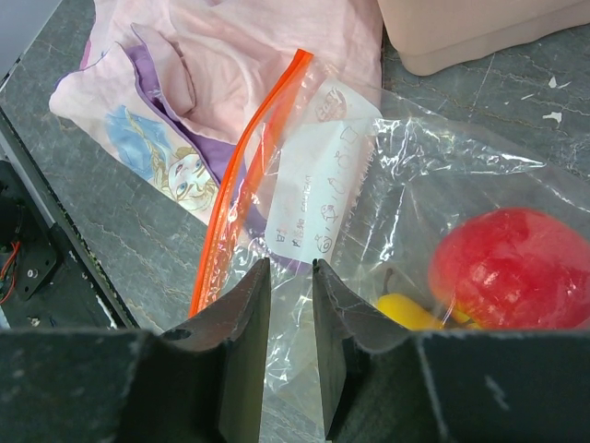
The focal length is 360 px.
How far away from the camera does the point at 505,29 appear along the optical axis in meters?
0.228

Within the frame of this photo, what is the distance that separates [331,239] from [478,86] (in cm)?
16.5

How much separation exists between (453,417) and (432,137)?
0.268 meters

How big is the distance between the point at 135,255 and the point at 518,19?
0.363 metres

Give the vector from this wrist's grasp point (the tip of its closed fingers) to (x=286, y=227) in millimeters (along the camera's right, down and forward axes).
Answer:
(-4, -14, 76)

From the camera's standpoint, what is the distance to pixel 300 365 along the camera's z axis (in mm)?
269

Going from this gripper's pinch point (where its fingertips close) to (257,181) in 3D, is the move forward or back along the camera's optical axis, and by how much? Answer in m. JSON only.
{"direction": "forward", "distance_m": 0.088}

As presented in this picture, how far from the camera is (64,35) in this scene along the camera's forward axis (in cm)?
48.6

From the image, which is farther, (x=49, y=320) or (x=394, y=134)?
(x=49, y=320)

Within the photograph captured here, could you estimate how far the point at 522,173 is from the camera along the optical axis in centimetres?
24.1

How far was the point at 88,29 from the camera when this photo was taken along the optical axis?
1.530ft

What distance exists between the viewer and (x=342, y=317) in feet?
0.281

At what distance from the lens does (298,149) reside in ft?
0.755

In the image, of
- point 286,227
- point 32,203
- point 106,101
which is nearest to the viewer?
point 286,227

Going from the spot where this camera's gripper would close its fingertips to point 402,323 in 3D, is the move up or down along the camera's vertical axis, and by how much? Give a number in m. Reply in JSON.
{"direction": "down", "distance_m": 0.045}

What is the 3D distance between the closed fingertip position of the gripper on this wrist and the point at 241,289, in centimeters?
4.4

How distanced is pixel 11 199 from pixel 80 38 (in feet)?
0.747

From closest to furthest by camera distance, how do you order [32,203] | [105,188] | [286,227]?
[286,227], [105,188], [32,203]

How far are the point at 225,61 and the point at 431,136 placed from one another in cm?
18.2

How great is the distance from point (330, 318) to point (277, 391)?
0.216 m

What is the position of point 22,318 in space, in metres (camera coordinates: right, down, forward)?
(-0.302, 0.107, 0.395)

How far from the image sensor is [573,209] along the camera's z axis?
0.226m

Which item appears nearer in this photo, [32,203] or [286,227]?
[286,227]

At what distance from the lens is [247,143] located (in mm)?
242

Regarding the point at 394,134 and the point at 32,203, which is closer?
the point at 394,134

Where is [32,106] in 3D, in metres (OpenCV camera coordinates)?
(-0.355, -0.157, 0.482)

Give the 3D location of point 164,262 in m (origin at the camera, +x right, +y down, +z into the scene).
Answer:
(-0.124, 0.038, 0.342)
